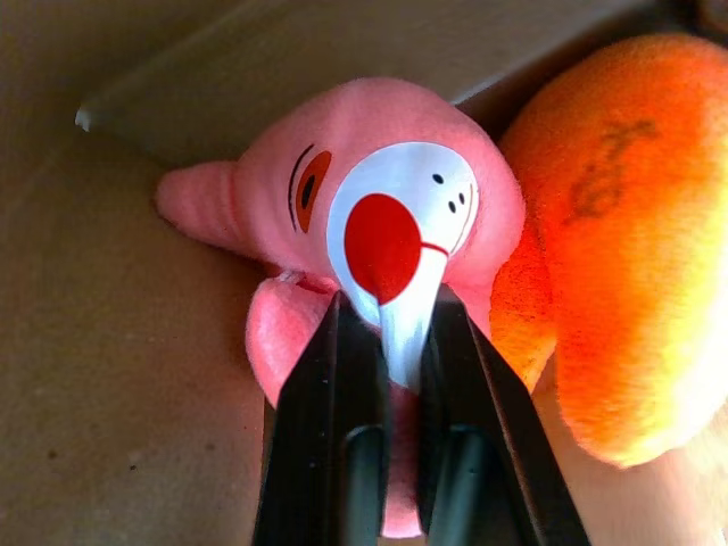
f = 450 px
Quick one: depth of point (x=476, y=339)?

0.071 metres

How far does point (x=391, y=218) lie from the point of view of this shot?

0.075 metres

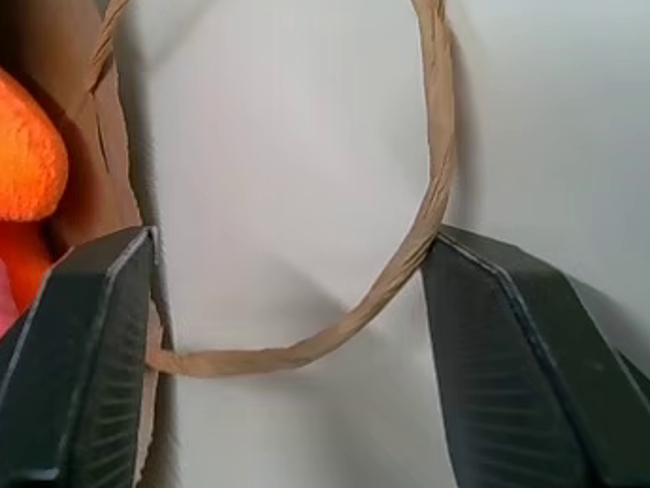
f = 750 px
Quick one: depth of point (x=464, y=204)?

0.101 metres

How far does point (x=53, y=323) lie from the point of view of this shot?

0.069 metres

